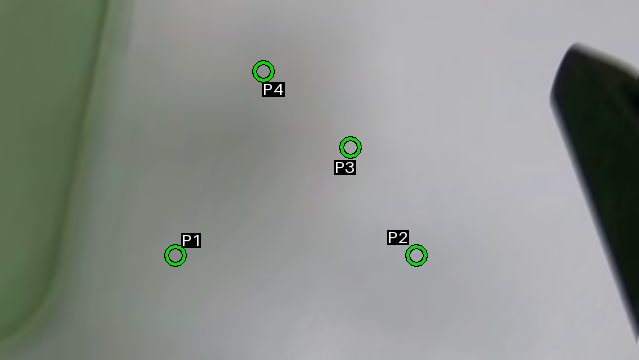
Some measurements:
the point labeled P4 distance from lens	28 centimeters
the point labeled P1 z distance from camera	27 centimeters
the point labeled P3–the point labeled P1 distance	7 centimeters
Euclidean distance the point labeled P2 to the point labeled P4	8 centimeters
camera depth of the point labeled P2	28 centimeters
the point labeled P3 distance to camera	28 centimeters
